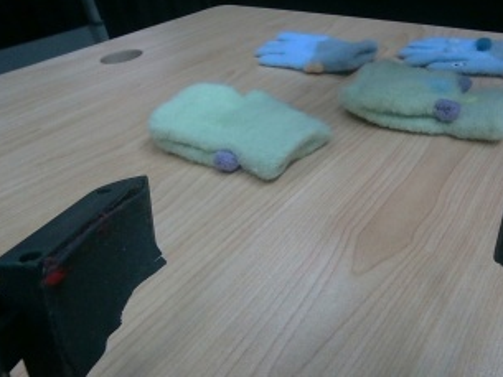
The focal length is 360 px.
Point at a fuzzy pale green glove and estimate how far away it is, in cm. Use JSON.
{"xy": [225, 129], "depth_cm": 23.2}
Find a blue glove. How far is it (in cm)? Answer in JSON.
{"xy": [314, 53], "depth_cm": 35.5}
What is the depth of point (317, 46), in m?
0.364
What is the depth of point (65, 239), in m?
0.064
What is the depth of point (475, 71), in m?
0.306
